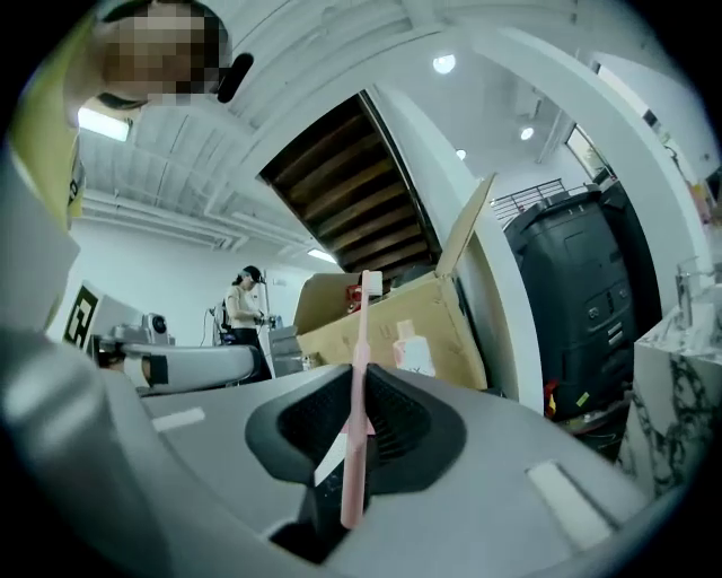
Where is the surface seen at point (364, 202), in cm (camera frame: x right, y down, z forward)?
(3.8, -89.3, 178.6)

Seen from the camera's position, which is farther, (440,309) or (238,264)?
(238,264)

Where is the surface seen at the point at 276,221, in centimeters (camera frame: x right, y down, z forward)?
(-128.9, -94.0, 237.4)

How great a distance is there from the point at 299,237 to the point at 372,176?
1.629 m

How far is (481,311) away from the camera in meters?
0.870

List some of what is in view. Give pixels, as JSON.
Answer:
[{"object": "slim pink plastic toothbrush", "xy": [359, 385]}]

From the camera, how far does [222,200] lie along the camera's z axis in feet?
4.819

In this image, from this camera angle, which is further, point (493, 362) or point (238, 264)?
point (238, 264)

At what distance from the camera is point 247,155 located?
3.694 ft

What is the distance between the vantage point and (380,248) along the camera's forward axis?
7.041 ft

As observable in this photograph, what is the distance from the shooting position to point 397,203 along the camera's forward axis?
1808 millimetres

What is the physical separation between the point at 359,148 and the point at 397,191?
1.870 feet

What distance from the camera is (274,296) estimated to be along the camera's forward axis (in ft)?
9.147

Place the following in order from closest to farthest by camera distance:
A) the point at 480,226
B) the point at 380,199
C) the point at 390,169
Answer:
the point at 480,226, the point at 390,169, the point at 380,199

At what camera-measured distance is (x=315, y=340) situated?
0.524 metres

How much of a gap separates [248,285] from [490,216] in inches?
72.77

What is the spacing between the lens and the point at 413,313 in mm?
366

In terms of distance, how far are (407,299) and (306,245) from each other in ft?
9.324
